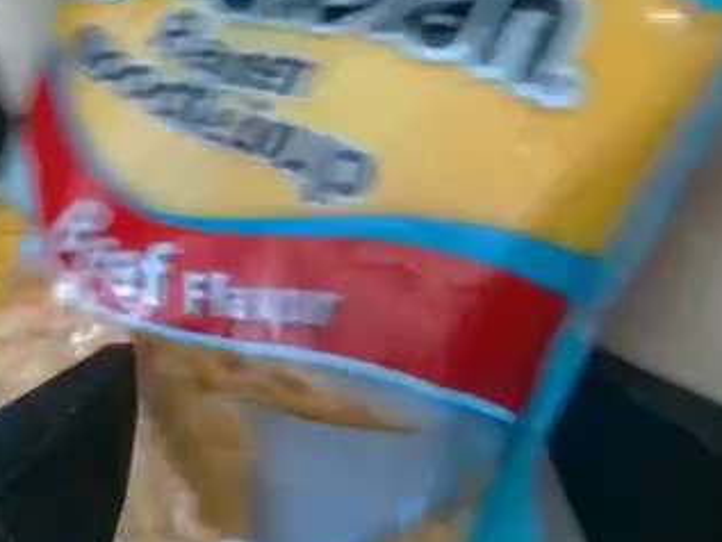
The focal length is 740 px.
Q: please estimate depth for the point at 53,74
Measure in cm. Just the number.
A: 11.7
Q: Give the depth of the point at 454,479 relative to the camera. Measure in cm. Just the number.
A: 8.6
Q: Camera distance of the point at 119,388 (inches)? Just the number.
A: 3.5
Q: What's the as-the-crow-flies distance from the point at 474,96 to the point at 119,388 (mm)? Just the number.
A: 55
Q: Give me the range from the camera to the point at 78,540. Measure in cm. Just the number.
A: 7.7
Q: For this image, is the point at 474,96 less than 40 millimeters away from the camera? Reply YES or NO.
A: NO
